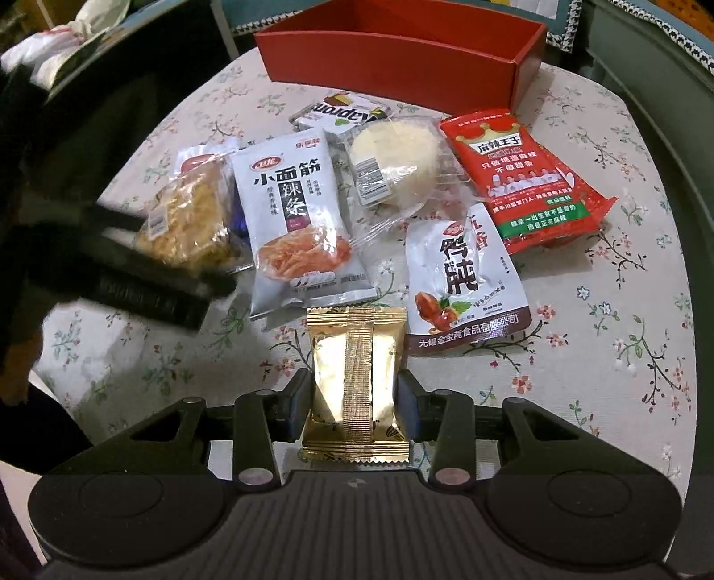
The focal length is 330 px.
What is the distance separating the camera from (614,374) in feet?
0.471

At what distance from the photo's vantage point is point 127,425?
0.175 m

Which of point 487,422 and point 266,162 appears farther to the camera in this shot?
point 266,162

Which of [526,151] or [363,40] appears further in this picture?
[363,40]

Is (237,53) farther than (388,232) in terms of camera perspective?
Yes

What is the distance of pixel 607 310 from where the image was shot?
0.160 meters

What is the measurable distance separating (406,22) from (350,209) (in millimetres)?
333

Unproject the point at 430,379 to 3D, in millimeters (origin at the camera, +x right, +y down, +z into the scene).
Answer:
(38, 39, 163)

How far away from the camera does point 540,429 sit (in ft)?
0.238

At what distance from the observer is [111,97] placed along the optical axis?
382 mm

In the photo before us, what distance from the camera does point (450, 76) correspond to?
21.8 cm

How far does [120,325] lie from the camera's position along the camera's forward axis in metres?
0.209

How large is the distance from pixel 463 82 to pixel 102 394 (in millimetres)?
366

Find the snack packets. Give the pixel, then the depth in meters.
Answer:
[295, 214], 0.190 meters

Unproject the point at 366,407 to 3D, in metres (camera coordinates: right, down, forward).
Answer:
(0.005, 0.043, 0.132)

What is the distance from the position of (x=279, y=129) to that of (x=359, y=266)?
0.597 ft

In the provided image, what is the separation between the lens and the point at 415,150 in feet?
0.592

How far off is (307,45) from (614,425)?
395 millimetres
